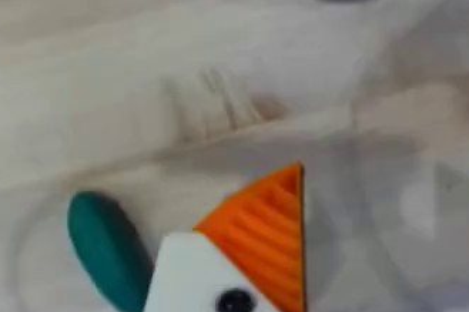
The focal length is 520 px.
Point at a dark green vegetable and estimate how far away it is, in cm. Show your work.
Position in the image: (110, 252)
Endpoints: (84, 268), (140, 237)
Size in pixels = √((140 - 84)² + (268 - 237)²) = 64 px
Real size ≈ 3.8 cm
Depth = focal length × real size / size in pixels = 520 × 3.8 / 64 = 30.9 cm
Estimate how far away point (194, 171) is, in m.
0.352
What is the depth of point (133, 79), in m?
0.358
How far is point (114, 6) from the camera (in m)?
0.366
